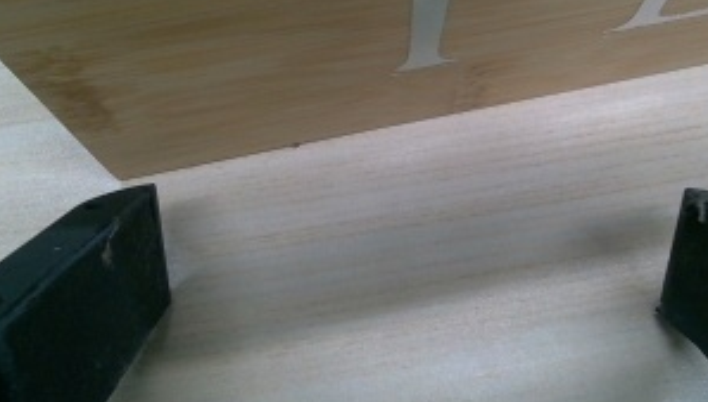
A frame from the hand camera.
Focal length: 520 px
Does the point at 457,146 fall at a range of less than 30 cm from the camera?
Yep
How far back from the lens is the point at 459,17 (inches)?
3.4 in
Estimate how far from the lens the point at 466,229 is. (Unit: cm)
10.3 cm
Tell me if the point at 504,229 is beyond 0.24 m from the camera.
Nope
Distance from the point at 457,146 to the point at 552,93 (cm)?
2.6 cm
